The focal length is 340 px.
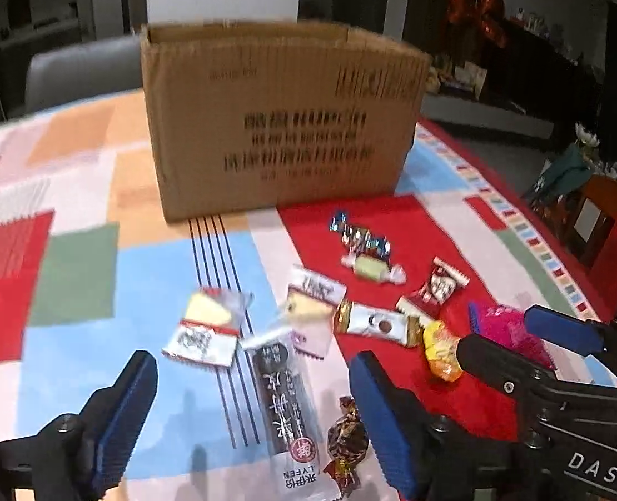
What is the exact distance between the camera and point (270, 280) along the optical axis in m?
0.249

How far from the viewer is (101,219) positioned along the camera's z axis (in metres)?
0.270

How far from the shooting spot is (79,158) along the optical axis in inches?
13.63

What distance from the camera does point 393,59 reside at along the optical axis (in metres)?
0.238

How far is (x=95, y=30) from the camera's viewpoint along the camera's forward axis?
3.480 ft

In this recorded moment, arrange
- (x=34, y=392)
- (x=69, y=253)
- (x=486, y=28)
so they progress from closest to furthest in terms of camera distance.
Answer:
(x=34, y=392) → (x=69, y=253) → (x=486, y=28)

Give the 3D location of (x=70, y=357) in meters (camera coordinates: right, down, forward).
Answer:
(-0.151, 0.069, 0.173)

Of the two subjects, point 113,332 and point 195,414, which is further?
point 113,332

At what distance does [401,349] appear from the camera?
0.222 metres

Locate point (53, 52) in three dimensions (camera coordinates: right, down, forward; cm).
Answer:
(-50.5, -43.2, 47.5)

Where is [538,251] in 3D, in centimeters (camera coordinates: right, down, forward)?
(27.3, -0.3, 33.7)

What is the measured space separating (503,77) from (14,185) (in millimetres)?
3393

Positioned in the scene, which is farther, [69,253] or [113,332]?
[69,253]

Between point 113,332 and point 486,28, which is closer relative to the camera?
point 113,332

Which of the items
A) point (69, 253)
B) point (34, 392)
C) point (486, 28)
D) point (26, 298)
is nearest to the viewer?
point (34, 392)

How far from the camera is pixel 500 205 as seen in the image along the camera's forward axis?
389mm

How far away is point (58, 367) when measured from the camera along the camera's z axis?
0.166 metres

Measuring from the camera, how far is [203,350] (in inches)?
7.59

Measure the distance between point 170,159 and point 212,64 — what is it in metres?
0.077

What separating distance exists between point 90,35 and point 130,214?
4.774ft

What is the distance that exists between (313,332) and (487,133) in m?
3.123

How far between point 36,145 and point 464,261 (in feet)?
1.880

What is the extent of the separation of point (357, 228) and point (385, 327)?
93 mm
